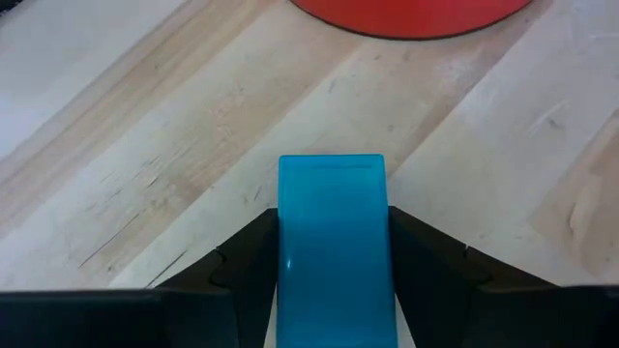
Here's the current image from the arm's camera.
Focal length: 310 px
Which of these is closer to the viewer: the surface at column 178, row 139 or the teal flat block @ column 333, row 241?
The teal flat block @ column 333, row 241.

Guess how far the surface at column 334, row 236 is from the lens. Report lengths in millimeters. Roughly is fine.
90 mm.

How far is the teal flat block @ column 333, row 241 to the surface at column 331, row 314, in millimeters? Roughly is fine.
20 mm.

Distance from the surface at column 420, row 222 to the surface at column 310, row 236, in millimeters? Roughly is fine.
31 mm.

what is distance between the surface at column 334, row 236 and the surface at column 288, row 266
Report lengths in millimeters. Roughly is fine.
15 mm.

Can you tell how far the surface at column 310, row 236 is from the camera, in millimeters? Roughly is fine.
90 mm.

